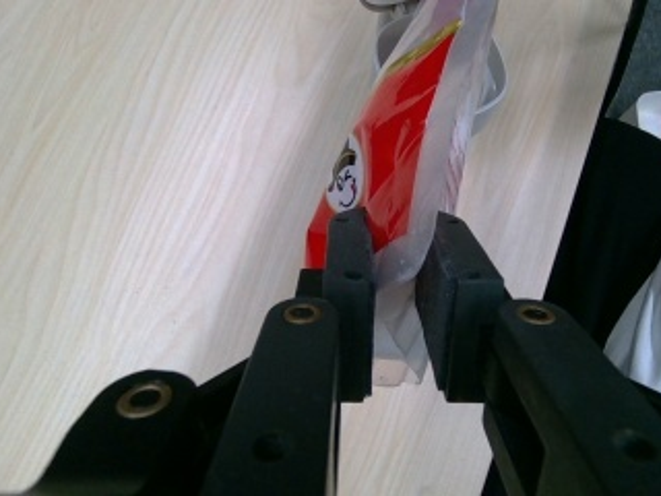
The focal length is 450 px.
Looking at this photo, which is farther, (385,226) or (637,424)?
(385,226)

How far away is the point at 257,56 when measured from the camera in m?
0.385

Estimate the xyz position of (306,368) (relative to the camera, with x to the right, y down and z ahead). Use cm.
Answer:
(-0.3, 1.7, 6.5)

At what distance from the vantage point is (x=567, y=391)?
0.056 m

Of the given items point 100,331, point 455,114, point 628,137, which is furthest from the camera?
point 628,137

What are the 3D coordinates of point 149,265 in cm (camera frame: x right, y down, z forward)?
(-13.8, 1.4, 35.5)

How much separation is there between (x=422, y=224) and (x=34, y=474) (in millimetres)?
364

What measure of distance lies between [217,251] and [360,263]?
0.279 m

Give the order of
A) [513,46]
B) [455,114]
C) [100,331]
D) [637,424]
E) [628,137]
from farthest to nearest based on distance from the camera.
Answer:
[628,137] > [513,46] > [100,331] > [455,114] > [637,424]

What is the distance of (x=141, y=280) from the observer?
1.159ft

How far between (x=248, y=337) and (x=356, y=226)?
0.248m

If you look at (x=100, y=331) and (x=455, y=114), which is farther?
(x=100, y=331)

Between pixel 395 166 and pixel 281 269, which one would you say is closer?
pixel 395 166

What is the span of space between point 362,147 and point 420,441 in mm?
252

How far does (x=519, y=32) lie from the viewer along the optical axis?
37.7 cm

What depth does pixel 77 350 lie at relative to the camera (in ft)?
1.134

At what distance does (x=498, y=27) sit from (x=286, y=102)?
19.5 centimetres

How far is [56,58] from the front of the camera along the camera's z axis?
1.294ft

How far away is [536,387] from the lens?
2.36 inches

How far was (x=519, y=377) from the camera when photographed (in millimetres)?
66

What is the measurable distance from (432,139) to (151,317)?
298mm

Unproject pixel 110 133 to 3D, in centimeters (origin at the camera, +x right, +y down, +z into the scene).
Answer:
(-17.8, -9.4, 37.8)

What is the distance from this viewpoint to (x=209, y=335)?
1.123ft
